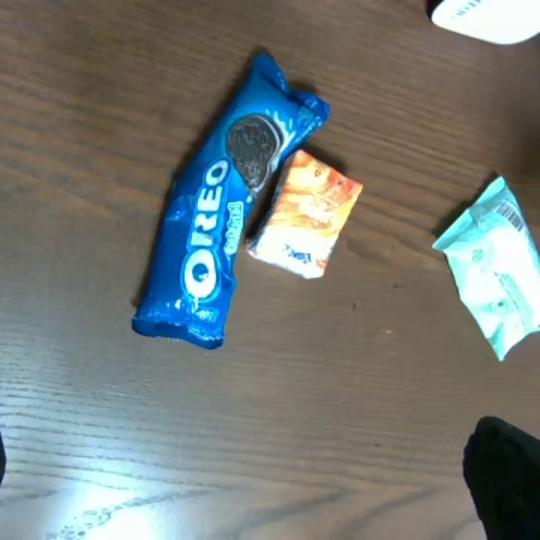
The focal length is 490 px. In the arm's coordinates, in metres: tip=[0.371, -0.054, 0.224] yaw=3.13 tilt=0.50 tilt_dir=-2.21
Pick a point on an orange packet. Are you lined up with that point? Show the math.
Orange packet: at (315, 194)
Where the gripper would land: (119, 302)
Offset right in the image ≈ 0.120 m
Offset up in the image ≈ 0.072 m
Image right, in the arm's axes = (cos(yaw), sin(yaw)) = (cos(3.13), sin(3.13)) = (-1.000, 0.012)
Image up, in the arm's axes = (-sin(yaw), cos(yaw)) = (-0.012, -1.000)
Move = offset right · image right + offset up · image up = 0.120 · (-1.000, 0.012) + 0.072 · (-0.012, -1.000) = (-0.121, -0.071) m
New position = tip + move = (0.371, -0.054) + (-0.121, -0.071) = (0.250, -0.125) m
Length of the move = √((-0.121)² + (-0.071)²) = 0.140 m
Lined up (within 0.02 m)? 0.140 ≥ 0.02, so no
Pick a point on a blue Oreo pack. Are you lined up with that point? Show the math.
Blue Oreo pack: at (273, 117)
Where the gripper would land: (119, 302)
Offset right in the image ≈ 0.091 m
Offset up in the image ≈ 0.119 m
Image right, in the arm's axes = (cos(yaw), sin(yaw)) = (cos(3.13), sin(3.13)) = (-1.000, 0.012)
Image up, in the arm's axes = (-sin(yaw), cos(yaw)) = (-0.012, -1.000)
Move = offset right · image right + offset up · image up = 0.091 · (-1.000, 0.012) + 0.119 · (-0.012, -1.000) = (-0.092, -0.118) m
New position = tip + move = (0.371, -0.054) + (-0.092, -0.118) = (0.279, -0.172) m
Length of the move = √((-0.092)² + (-0.118)²) = 0.150 m
Lined up (within 0.02 m)? 0.150 ≥ 0.02, so no
